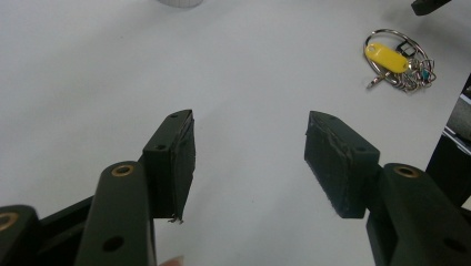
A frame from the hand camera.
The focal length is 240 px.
Operator: What's the end-to-end length of the yellow tag? (in mm)
Robot: About 47 mm.
Operator: What's the z-distance of the yellow tag from the camera? (in mm)
Robot: That's 259 mm.
